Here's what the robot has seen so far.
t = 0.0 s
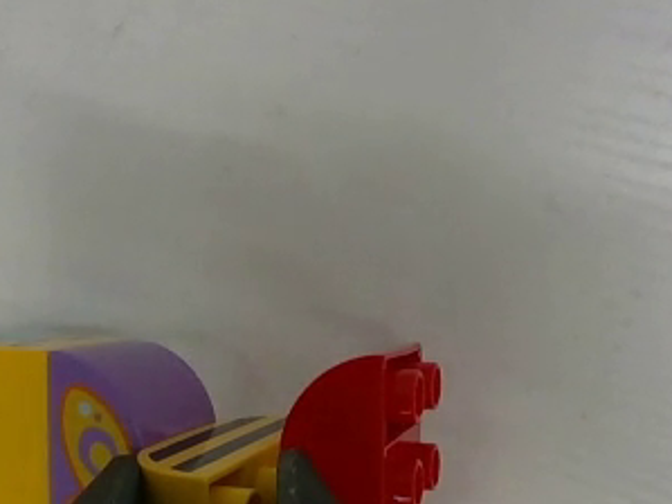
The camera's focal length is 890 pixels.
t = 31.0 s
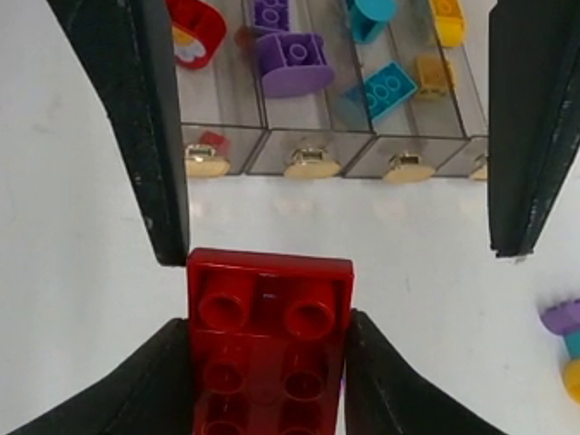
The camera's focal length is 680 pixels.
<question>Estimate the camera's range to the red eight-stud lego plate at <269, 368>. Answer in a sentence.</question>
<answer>I'd say 14.0 cm.</answer>
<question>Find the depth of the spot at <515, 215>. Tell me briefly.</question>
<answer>About 14.3 cm from the camera.</answer>
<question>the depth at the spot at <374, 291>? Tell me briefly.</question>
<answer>About 50.3 cm from the camera.</answer>
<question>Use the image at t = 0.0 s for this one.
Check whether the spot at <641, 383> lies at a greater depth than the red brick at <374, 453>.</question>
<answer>Yep.</answer>
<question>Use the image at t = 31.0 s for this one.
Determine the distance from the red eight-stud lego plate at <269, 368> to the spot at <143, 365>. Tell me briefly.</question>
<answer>About 3.5 cm, straight-line.</answer>
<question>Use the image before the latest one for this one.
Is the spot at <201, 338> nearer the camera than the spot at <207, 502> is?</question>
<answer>Nope.</answer>
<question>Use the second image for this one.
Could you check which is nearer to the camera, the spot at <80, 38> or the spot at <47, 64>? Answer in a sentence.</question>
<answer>Pretty sure it's the spot at <80, 38>.</answer>
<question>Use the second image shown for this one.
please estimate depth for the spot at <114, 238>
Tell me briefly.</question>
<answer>Roughly 45.5 cm.</answer>
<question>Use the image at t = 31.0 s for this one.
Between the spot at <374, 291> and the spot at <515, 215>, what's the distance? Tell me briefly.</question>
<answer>Best guess: 36.4 cm.</answer>
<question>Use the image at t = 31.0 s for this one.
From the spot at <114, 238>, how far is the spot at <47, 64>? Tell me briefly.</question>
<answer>14.1 cm or so.</answer>
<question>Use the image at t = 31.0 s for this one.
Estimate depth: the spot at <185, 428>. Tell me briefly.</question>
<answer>Approximately 12.6 cm.</answer>
